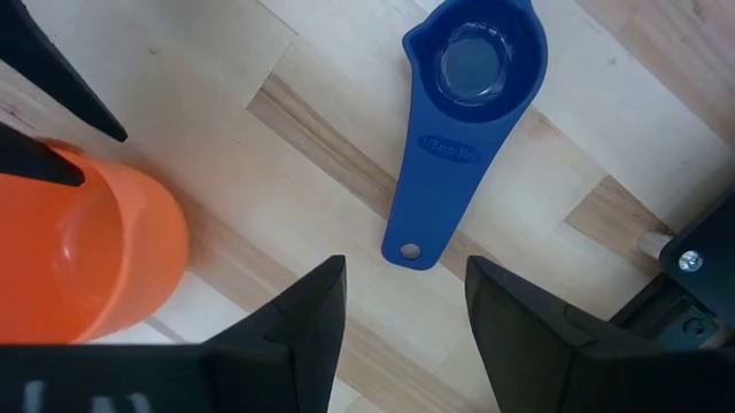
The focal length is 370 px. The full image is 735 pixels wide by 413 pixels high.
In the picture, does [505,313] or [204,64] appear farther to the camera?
[204,64]

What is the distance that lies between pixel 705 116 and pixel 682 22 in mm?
45

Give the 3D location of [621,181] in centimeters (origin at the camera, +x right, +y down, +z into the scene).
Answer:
(12.3, -1.4, 18.1)

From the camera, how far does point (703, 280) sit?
16.2cm

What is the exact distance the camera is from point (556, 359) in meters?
0.061

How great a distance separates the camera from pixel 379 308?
0.670 ft

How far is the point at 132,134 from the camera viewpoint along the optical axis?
0.182 meters

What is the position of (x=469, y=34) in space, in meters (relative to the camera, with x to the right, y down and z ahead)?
(0.039, -0.072, 0.150)

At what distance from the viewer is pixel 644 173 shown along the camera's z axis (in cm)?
18.0

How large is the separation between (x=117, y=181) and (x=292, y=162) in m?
0.074

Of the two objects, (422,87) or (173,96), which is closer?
(422,87)

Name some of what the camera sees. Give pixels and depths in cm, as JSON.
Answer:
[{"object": "navy cup", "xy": [461, 126], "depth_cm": 14.9}]

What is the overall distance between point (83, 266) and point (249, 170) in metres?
0.094

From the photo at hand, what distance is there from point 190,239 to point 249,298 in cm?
4.6

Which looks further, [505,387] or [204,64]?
[204,64]

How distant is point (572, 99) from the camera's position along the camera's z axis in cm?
17.2

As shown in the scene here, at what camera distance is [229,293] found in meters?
0.204

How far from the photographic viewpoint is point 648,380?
43 millimetres
